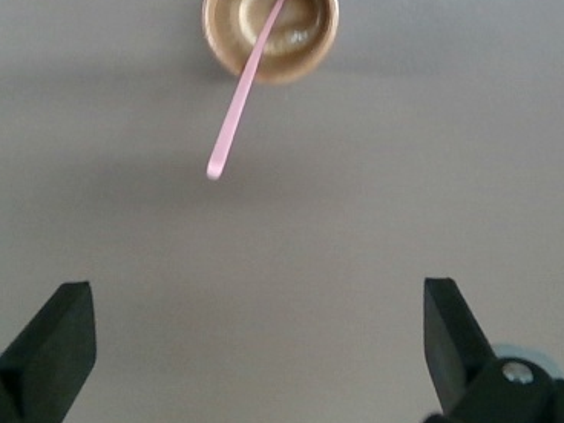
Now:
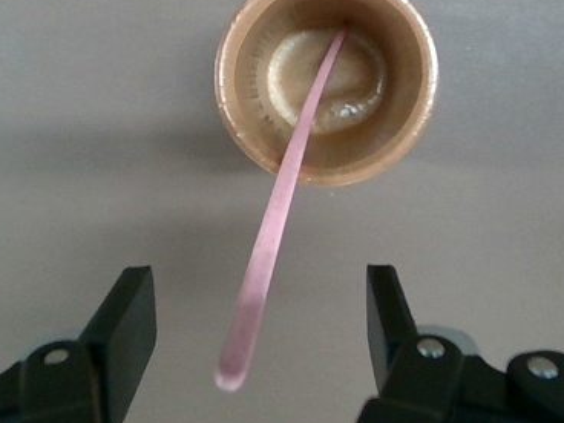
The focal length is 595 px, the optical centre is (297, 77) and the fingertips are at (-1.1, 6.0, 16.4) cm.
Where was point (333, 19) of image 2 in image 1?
out of view
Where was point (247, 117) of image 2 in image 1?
[224, 43]
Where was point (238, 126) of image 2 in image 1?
[217, 49]
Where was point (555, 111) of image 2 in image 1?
[444, 38]
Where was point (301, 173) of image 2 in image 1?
[256, 76]
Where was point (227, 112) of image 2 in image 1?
[210, 40]
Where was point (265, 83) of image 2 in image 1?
[237, 19]
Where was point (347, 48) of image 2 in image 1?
out of view
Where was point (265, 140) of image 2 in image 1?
[235, 57]
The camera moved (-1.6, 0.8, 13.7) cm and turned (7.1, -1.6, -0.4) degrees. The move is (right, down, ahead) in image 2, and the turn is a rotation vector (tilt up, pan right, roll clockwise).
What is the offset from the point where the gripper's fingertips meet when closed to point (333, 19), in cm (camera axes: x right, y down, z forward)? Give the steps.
Match in image 1: out of view, so can't triangulate
Depth by eye ≈ 30.9 cm
Right of the camera = (x − centre x) × depth ÷ focal length = (333 − 297) × 30.9 ÷ 595 = 1.9 cm
Down from the camera = (y − centre y) × depth ÷ focal length = (19 − 77) × 30.9 ÷ 595 = -3.0 cm
Offset = (right, down, depth) − fingertips = (1.9, -3.0, 30.9) − (-1.1, 6.0, 16.4) = (3.0, -9.0, 14.5) cm
Is that point where the fingertips would close? no
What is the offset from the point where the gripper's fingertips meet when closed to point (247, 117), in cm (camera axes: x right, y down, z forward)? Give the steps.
Match in image 1: (224, 43)
Lens distortion: small
Without the rotation = (224, 43) rotated by (-7.1, 1.6, 0.4) degrees = (241, 116)
Parallax in x = 241 − 247 = -6 px, too small to triangulate
Depth by eye ≈ 23.7 cm
Right of the camera = (x − centre x) × depth ÷ focal length = (247 − 297) × 23.7 ÷ 595 = -2.0 cm
Down from the camera = (y − centre y) × depth ÷ focal length = (117 − 77) × 23.7 ÷ 595 = 1.6 cm
Offset = (right, down, depth) − fingertips = (-2.0, 1.6, 23.7) − (-1.1, 6.0, 16.4) = (-0.9, -4.4, 7.3) cm
Is that point where the fingertips would close? no
